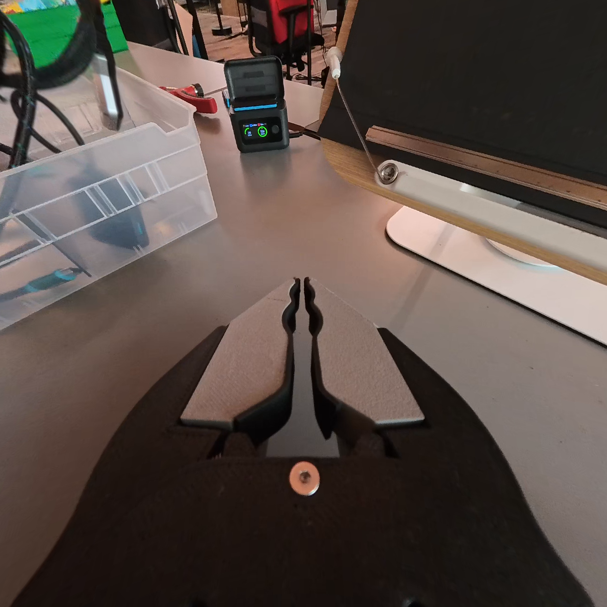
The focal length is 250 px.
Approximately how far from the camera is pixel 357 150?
0.17 meters

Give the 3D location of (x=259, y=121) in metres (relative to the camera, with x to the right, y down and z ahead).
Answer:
(-0.058, -0.242, 0.339)

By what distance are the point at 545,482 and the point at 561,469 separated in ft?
0.04

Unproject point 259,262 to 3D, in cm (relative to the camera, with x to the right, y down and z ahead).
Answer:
(-4.2, -3.9, 24.3)

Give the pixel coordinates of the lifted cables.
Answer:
[65,69]

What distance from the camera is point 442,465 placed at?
56mm

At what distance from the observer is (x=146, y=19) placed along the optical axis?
142.2 cm

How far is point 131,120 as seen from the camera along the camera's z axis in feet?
1.07

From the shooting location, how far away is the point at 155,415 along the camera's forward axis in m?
0.07

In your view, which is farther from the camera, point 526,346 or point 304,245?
point 304,245

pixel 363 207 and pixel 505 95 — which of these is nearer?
pixel 505 95

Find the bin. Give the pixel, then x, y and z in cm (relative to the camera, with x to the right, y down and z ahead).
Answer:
(108,184), at (-14.9, -9.1, 19.5)

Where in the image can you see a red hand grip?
[193,97]

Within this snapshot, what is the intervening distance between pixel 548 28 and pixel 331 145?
11.3 centimetres

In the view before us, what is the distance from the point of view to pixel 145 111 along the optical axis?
0.27m

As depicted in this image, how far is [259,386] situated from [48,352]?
0.22m

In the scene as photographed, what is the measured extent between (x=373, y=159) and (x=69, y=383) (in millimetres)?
261

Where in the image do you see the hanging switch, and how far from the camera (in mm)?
[110, 95], 211 mm

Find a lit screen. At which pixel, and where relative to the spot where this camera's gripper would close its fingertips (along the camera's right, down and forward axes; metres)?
(255,131), offset (-0.064, -0.221, 0.195)

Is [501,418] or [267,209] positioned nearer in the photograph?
[501,418]

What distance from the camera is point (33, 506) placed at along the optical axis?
0.466 feet

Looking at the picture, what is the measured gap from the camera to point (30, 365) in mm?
192
